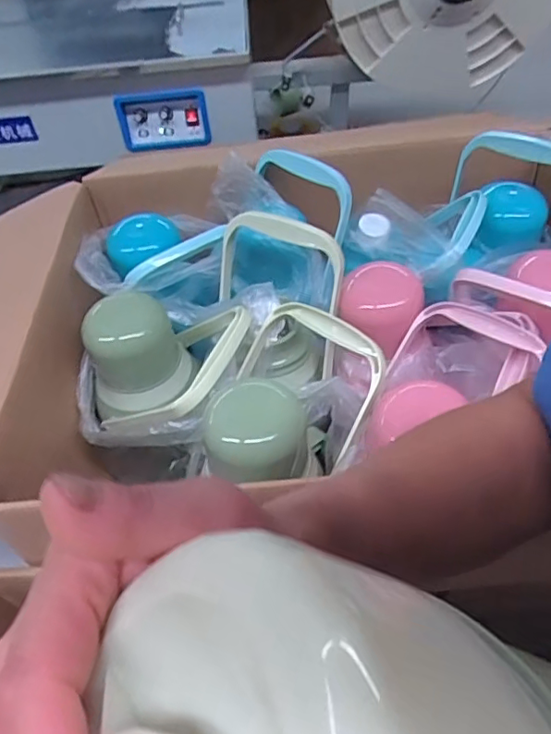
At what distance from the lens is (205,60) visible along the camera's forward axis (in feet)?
3.34

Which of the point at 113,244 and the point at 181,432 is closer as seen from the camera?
the point at 181,432

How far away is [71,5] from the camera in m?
1.25

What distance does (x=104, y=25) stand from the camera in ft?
3.96

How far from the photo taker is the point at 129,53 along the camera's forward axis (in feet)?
3.75

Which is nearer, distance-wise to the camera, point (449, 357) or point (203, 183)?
point (449, 357)

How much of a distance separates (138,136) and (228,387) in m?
0.77

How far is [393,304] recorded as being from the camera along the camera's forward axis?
639 millimetres

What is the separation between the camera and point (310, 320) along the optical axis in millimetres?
599

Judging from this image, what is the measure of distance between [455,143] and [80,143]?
0.73 meters

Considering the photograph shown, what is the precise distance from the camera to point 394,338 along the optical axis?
64.3cm

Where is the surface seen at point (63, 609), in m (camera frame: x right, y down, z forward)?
(-0.051, 0.059, 0.134)

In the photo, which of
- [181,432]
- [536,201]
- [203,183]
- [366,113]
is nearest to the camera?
[181,432]

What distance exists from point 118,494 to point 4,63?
149.7cm

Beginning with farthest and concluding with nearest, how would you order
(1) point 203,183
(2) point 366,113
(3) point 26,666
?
(2) point 366,113 > (1) point 203,183 > (3) point 26,666

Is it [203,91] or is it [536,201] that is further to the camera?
[203,91]

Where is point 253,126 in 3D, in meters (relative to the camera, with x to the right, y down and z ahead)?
(-0.045, -0.498, 1.146)

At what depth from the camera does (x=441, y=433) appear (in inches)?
10.42

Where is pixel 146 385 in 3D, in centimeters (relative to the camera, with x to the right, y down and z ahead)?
(-15.4, 2.3, 66.3)

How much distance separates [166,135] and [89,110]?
0.15m

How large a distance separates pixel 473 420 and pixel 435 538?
67mm

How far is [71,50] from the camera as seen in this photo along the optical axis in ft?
4.07

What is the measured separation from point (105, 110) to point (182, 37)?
0.20 meters
